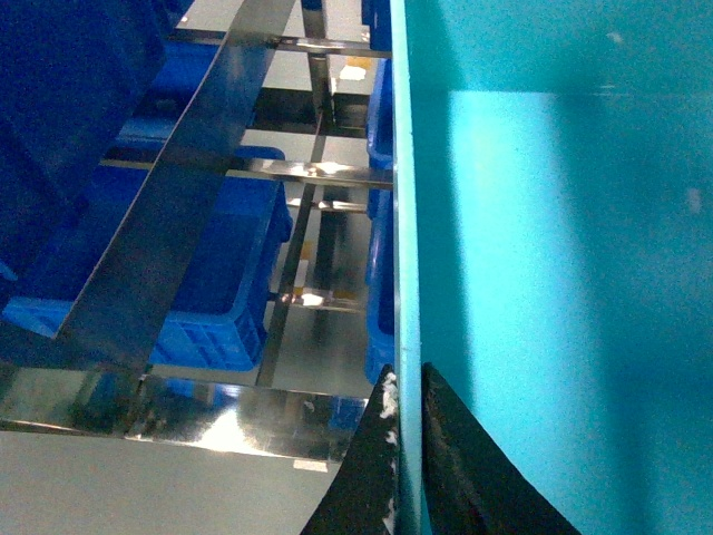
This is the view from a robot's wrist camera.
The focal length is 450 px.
Order the point at (400, 518) and the bin at (557, 256) by distance to the camera: which is closest? Answer in a sentence. -> Comparing the point at (400, 518) with the bin at (557, 256), the nearer to the camera is the point at (400, 518).
Taking 4 cm as the threshold, is the point at (367, 427) beyond it from the camera? -> Yep.
What is the distance between the camera and the point at (217, 77) (cm)? No need to be exact. Answer in a sentence. -> Looking through the camera, the point at (217, 77) is about 37 cm away.
Pick the farther one: the point at (626, 187) or the point at (217, 366). Answer in a sentence. -> In this photo, of the point at (626, 187) and the point at (217, 366), the more distant one is the point at (217, 366).
